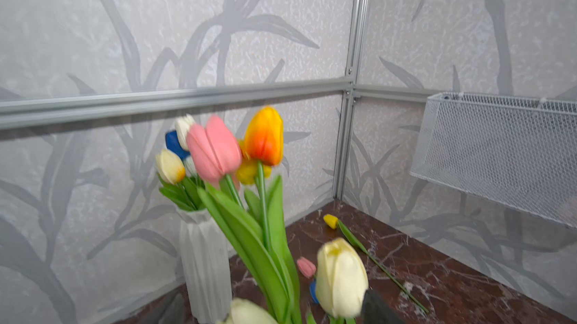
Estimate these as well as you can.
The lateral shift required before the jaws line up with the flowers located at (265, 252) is 0.3 centimetres left.
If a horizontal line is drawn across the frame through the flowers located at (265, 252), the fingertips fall below it.
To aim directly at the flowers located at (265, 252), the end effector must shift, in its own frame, down.
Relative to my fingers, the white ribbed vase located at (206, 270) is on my left.
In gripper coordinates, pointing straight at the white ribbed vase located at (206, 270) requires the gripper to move down.
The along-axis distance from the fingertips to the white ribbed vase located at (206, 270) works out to 22.5 centimetres.
